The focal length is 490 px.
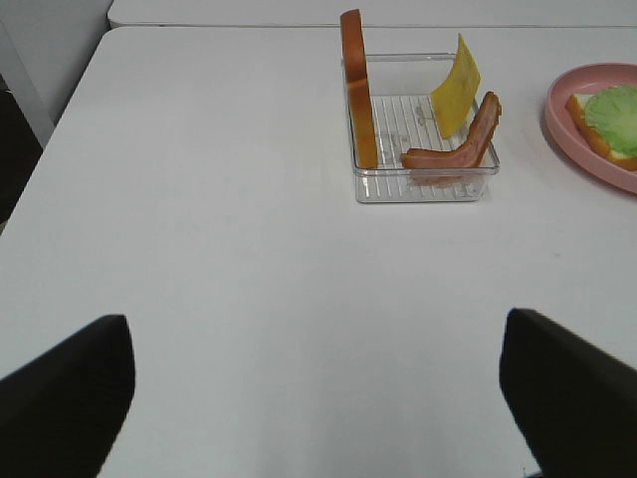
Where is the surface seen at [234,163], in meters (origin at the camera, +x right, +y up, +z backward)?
(-0.086, 0.056, -0.517)

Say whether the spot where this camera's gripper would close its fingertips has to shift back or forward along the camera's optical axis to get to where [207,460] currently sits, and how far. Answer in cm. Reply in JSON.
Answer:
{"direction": "forward", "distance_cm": 20.7}

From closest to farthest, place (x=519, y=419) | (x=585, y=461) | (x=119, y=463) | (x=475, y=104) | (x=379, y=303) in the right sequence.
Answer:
(x=585, y=461) < (x=519, y=419) < (x=119, y=463) < (x=379, y=303) < (x=475, y=104)

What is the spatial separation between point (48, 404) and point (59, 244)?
1.325 feet

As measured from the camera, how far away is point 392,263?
0.436 meters

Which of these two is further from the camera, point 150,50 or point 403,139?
point 150,50

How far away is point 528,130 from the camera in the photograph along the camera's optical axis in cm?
55.5

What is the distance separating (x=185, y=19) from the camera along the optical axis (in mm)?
705

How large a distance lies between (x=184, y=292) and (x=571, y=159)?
41.6 centimetres

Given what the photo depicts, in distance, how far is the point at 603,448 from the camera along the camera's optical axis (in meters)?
0.083

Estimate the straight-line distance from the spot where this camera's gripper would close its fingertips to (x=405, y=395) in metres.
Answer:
0.264

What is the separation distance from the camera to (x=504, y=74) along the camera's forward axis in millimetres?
626

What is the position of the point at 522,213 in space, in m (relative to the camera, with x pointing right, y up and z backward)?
(0.198, 0.003, -0.476)

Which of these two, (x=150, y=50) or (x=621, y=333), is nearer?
(x=621, y=333)

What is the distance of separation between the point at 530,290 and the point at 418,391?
138mm

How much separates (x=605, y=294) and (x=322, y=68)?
0.408 m

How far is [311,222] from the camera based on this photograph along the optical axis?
46.6 cm

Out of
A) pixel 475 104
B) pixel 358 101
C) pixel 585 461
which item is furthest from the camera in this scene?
pixel 475 104

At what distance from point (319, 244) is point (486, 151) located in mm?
183

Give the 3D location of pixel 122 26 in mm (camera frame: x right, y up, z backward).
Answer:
(-272, 268, -696)

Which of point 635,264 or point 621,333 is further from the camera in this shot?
point 635,264

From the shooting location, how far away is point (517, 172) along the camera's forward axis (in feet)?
1.682

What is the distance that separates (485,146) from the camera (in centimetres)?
47.0

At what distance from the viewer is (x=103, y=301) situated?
406 millimetres

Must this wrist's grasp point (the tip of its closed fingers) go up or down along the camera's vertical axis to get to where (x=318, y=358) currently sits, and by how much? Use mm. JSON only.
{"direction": "down", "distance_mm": 76}

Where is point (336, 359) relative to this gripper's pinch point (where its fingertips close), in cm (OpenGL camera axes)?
(1.6, -7.7, -25.3)

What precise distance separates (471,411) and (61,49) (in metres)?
0.588
